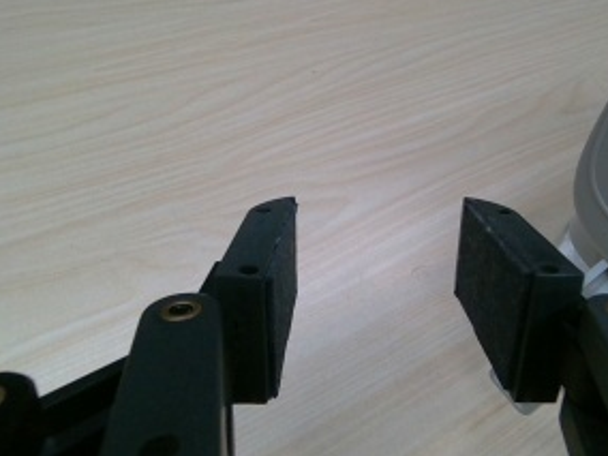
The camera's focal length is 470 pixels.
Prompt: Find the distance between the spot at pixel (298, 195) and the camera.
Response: approx. 276 millimeters

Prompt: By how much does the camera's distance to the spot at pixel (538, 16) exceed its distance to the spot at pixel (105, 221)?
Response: approx. 184 millimeters

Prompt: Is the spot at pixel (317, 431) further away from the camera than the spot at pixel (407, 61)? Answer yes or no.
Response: no

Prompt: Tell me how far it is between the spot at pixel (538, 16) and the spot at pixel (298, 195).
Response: approx. 346 millimeters

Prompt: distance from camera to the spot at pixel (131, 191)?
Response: approx. 273 millimeters

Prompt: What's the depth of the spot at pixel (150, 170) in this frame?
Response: approx. 284 millimeters

